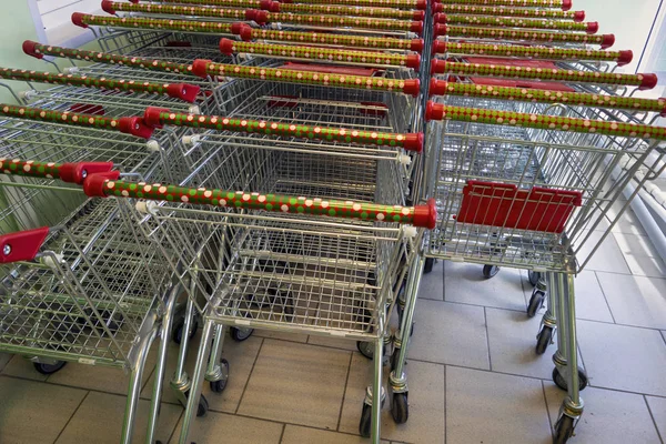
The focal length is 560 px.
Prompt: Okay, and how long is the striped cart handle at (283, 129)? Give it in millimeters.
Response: approx. 511mm

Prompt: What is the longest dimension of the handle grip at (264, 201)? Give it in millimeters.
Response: approx. 550mm

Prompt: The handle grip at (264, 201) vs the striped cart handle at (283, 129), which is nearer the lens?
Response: the handle grip

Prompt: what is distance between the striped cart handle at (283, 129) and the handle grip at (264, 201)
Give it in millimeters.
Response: approx. 202mm

